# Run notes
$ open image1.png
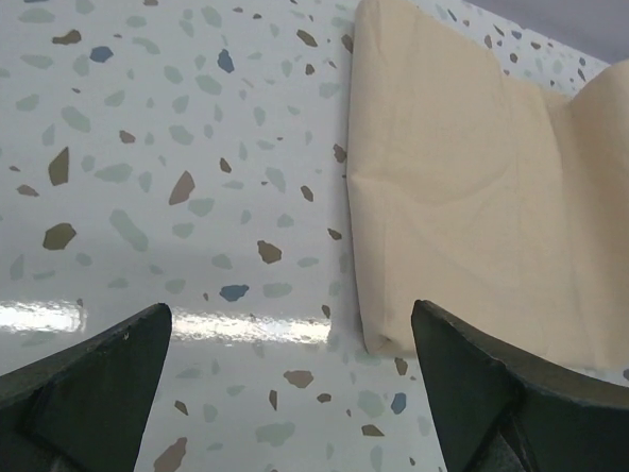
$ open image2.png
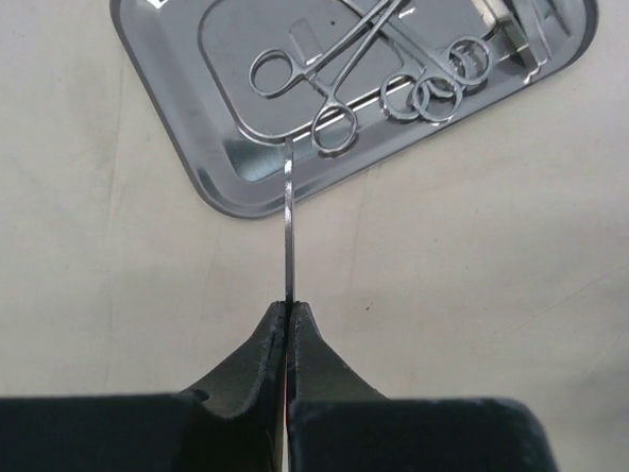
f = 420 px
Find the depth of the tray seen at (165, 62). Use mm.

237 millimeters.

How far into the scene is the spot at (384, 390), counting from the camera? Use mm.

It's roughly 234 millimeters from the lens.

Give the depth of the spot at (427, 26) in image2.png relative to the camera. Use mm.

Around 232 millimeters.

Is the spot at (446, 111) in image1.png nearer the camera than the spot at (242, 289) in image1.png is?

Nope

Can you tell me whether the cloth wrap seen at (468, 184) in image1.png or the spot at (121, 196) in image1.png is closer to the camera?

The spot at (121, 196) in image1.png is closer.

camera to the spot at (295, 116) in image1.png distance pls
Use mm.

That's 337 millimeters.

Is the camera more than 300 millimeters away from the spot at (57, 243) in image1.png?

Nope

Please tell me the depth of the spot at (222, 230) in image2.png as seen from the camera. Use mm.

It's 237 millimeters away.

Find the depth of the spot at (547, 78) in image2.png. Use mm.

I'd say 235 millimeters.

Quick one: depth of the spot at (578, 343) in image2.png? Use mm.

The camera is 233 millimeters from the spot at (578, 343) in image2.png.

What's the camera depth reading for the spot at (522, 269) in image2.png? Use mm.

Maybe 234 millimeters.

